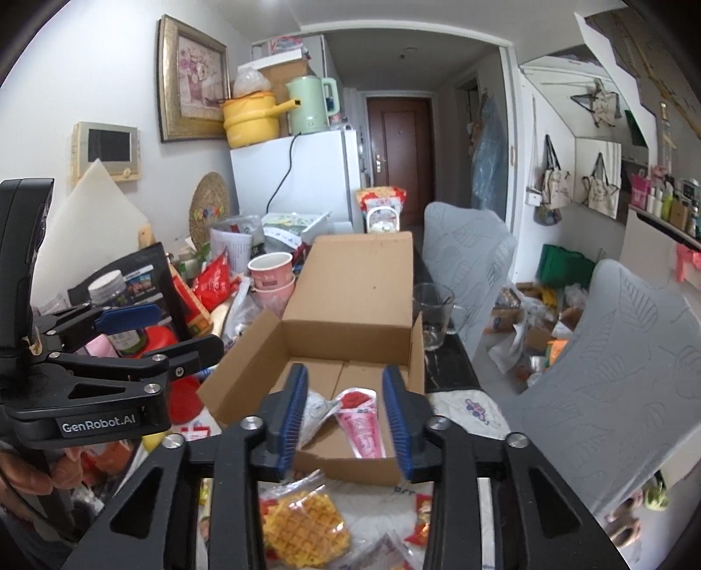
Query: What is the distance between the camera and the box at pixel x=359, y=289?
A: 19 inches
B: 13 inches
Result: A: 19 inches
Query: Which is the more distant of the waffle packet at pixel x=306, y=526 and the pink cone packet at pixel x=361, y=428?
A: the pink cone packet
B: the waffle packet
Result: A: the pink cone packet
Query: What's the camera depth reading for the surface at x=449, y=315?
A: 11 inches
B: 18 inches
Result: B: 18 inches
